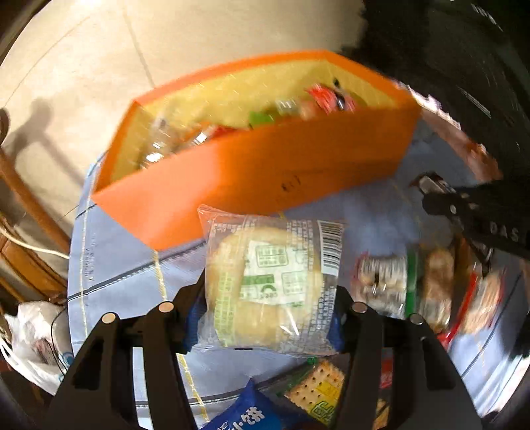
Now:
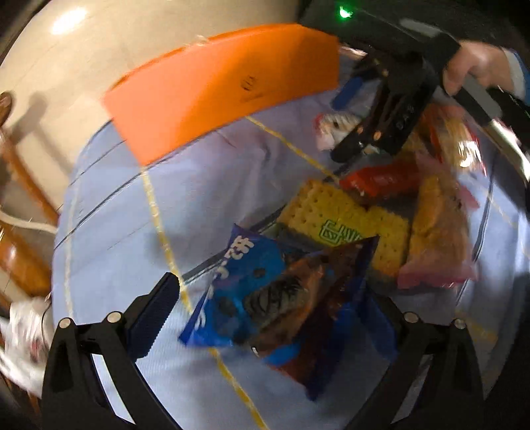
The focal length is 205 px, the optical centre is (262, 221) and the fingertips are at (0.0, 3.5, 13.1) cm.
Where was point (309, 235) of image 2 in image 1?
[304, 409]
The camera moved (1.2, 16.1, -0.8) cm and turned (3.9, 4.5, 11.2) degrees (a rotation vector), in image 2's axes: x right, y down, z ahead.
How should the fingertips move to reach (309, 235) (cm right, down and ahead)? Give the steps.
Same point in image 1: (304, 409)
Lens distortion: too large to triangulate
Depth by eye ~ 14.0 cm
Right of the camera = (x - centre x) * depth / focal length = (309 - 262) * 14.0 / 205 = 3.2 cm
Down from the camera = (y - centre y) * depth / focal length = (235 - 221) * 14.0 / 205 = 1.0 cm
Offset = (right, down, depth) - fingertips = (3.2, 1.0, 14.0) - (0.0, 3.5, 13.1) = (3.2, -2.5, 0.9) cm
Between the fingers? no
